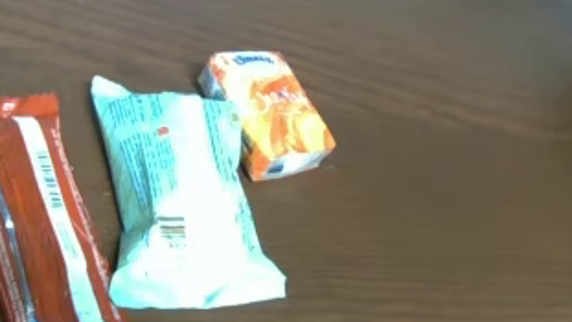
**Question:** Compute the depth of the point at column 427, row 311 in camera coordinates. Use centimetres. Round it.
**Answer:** Approx. 34 centimetres.

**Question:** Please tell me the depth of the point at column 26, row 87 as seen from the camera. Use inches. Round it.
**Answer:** Approx. 12 inches.

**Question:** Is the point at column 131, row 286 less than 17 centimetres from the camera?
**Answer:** Nope.

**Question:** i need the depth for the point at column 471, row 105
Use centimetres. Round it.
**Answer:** Approx. 51 centimetres.

